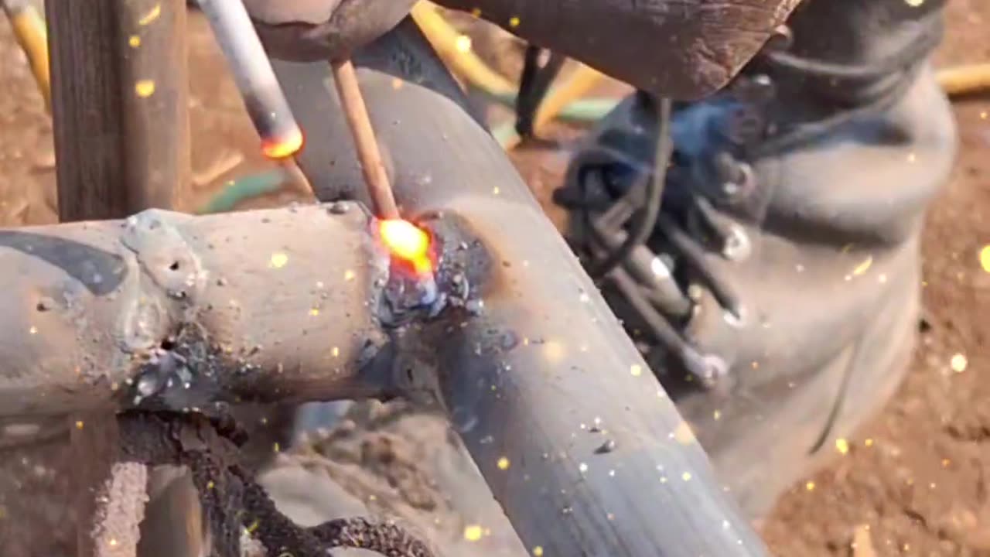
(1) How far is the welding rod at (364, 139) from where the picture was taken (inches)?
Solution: 20.5 inches
